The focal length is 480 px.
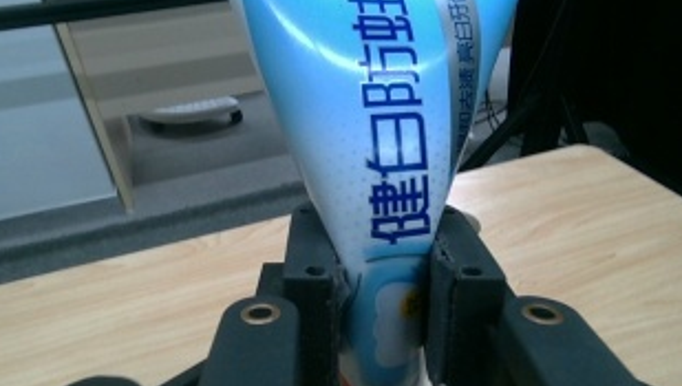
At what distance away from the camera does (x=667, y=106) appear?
1204 millimetres

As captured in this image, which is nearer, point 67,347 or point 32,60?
point 67,347

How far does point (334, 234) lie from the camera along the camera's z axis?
0.284 feet

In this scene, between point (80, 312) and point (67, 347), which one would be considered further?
point (80, 312)

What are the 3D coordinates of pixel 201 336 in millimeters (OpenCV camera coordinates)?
(-116, 120, 390)

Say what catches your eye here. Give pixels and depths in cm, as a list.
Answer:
- toothpaste tube (376, 113): 8.1 cm

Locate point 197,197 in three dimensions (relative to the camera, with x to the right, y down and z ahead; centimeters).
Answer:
(-49.3, 1.6, 163.0)

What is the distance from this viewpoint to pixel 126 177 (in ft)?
5.295

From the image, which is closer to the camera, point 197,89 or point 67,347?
point 67,347

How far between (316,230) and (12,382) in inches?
15.53

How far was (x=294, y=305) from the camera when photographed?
77 millimetres

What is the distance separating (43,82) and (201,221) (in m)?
0.586

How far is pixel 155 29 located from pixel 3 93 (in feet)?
1.432

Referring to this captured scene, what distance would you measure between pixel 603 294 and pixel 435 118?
0.404 metres

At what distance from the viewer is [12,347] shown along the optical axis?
0.387 m

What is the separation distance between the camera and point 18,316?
1.362ft

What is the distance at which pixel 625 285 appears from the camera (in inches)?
16.58

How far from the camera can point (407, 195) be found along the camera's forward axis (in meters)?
0.084
